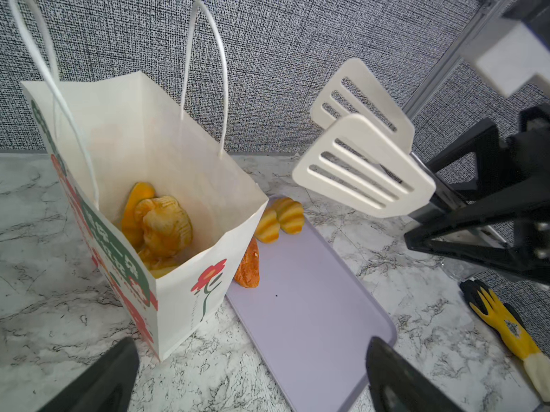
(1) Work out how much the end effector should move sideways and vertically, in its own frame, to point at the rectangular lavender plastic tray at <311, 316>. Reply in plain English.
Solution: The sideways and vertical offset from the gripper's axis to the rectangular lavender plastic tray at <311, 316> is 11.7 centimetres to the right and 26.5 centimetres down.
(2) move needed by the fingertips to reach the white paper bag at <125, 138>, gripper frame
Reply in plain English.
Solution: For the tool tip to get to the white paper bag at <125, 138>, move it 15.3 centimetres to the left, 3.6 centimetres up and 24.9 centimetres forward.
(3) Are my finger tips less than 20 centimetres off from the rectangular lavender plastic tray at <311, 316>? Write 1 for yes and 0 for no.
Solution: 0
